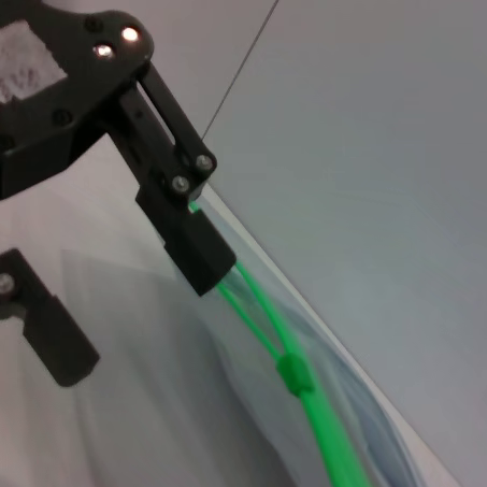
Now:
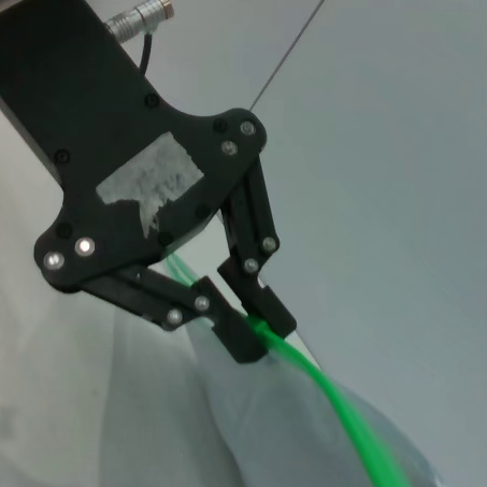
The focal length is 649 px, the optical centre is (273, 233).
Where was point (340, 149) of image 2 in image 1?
[334, 102]
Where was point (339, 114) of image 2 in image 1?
[330, 66]
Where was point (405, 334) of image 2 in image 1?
[417, 286]
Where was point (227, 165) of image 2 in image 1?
moved
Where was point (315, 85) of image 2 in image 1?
[304, 40]
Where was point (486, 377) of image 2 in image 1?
out of view
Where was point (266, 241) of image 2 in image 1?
moved
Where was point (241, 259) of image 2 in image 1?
moved
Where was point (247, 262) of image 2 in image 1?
moved
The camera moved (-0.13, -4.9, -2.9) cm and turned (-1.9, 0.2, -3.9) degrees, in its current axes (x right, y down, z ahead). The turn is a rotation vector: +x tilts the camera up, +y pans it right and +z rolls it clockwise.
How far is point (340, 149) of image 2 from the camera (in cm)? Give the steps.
In image 1: (334, 102)
Lens distortion: small
Corrected for the turn = (334, 102) rotated by (1.9, -0.2, 3.9) degrees = (342, 84)
Disparity in y = 84 - 149 = -65 px
Pixels from centre = 84 - 233 = -149 px
Depth = (focal length · move down - pixels from centre · move ahead) / disparity = (649 · (-4.9) - (-149) · (-2.9)) / (-65) = (-3180.1 - 432.1) / (-65) = -3612.2 / (-65) = 55.6 cm
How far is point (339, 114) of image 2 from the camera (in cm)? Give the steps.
In image 1: (330, 66)
Lens distortion: small
Corrected for the turn = (330, 66) rotated by (1.9, -0.2, 3.9) degrees = (340, 47)
Disparity in y = 47 - 114 = -67 px
Pixels from centre = 47 - 233 = -186 px
Depth = (focal length · move down - pixels from centre · move ahead) / disparity = (649 · (-4.9) - (-186) · (-2.9)) / (-67) = (-3180.1 - 539.4) / (-67) = -3719.5 / (-67) = 55.5 cm
